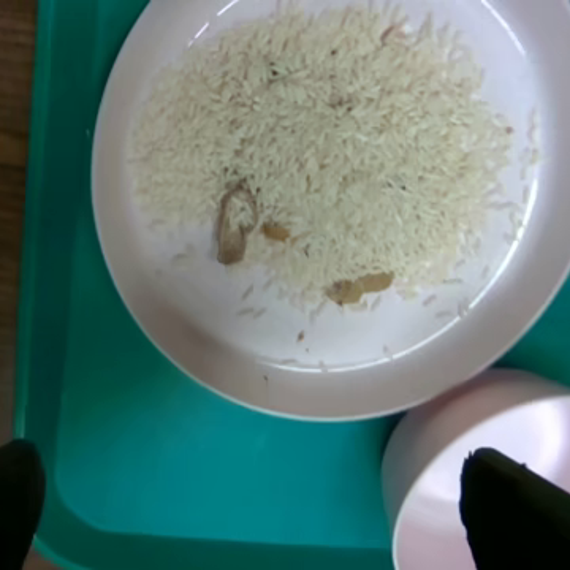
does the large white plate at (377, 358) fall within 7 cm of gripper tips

no

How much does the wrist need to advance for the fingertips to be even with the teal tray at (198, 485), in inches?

The along-axis distance from the fingertips to the teal tray at (198, 485) works out to 4.2 in.

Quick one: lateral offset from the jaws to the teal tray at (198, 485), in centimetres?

The lateral move that lines the hand up with the teal tray at (198, 485) is 2.6 cm left.

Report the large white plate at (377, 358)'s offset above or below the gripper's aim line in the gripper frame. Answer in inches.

In the end effector's frame, the vertical correction needed to align with the large white plate at (377, 358) is 2.2 in down.

